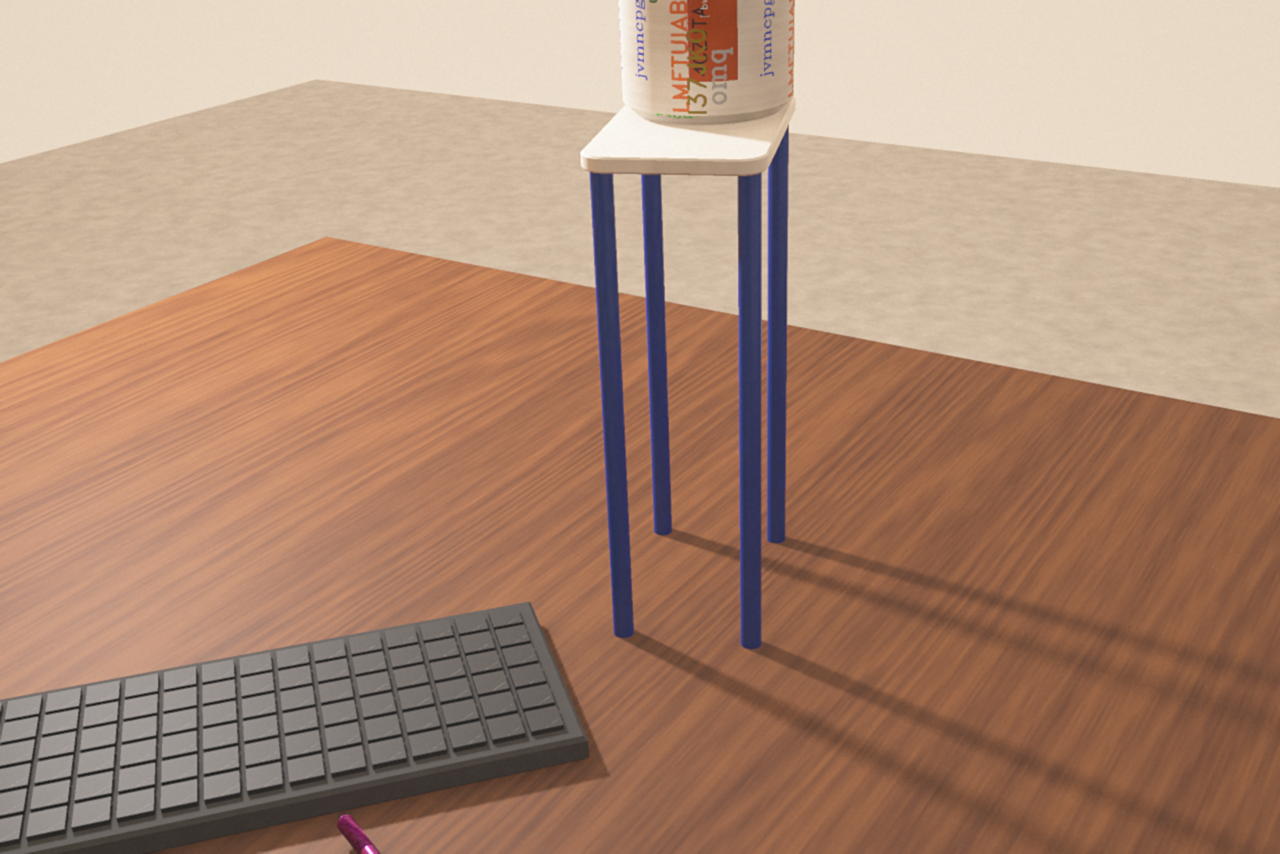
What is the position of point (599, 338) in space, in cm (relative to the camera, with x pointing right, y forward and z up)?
(-2.0, 69.8, 4.4)

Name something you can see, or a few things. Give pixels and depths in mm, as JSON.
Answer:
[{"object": "keyboard", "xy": [282, 735], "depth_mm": 681}]

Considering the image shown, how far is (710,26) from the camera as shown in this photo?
669mm

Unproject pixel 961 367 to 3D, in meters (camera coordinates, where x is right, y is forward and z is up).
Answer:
(0.251, 1.092, 0.046)

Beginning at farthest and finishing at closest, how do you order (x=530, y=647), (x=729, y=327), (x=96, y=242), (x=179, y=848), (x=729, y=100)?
1. (x=96, y=242)
2. (x=729, y=327)
3. (x=530, y=647)
4. (x=729, y=100)
5. (x=179, y=848)

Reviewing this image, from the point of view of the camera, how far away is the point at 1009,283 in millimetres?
3643

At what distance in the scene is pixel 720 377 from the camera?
1091 millimetres

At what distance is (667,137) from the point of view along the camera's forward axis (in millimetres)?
676

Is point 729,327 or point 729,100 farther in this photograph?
point 729,327

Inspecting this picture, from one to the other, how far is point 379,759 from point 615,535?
17.0cm

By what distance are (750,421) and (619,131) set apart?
15.7cm

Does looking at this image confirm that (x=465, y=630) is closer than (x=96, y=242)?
Yes

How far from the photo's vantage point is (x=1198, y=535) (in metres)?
0.848

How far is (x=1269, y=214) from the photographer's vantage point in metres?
4.089

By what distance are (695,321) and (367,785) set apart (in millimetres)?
635

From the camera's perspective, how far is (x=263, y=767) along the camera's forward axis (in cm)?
65.5

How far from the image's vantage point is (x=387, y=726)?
68.0cm

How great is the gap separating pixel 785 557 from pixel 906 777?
207 mm
